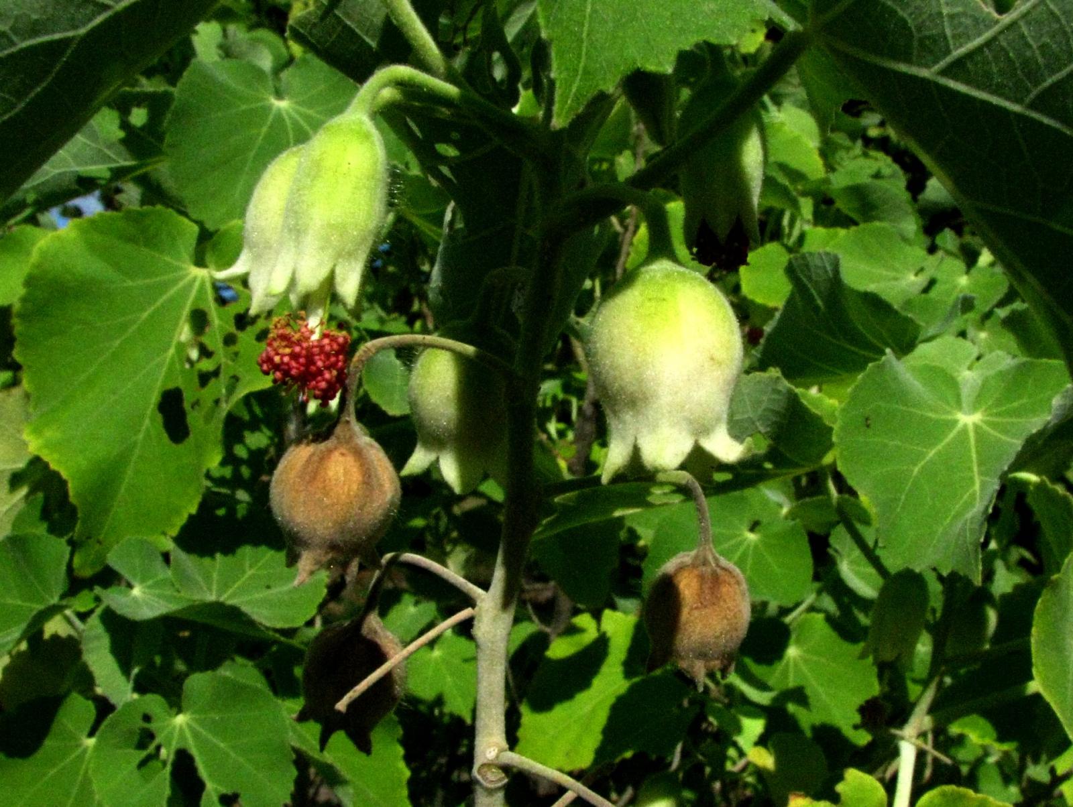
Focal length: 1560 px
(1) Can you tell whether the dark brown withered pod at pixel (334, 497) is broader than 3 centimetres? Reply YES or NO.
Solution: NO
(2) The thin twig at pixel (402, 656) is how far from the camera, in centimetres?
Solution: Roughly 22.7 centimetres.
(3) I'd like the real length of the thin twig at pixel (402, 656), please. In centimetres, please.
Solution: Around 2.4 centimetres long.
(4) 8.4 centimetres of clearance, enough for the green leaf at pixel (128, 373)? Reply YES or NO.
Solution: YES
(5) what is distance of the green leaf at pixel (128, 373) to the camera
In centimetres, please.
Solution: The green leaf at pixel (128, 373) sits about 29.1 centimetres away.
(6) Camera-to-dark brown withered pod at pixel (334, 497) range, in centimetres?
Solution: It's 21.1 centimetres away.
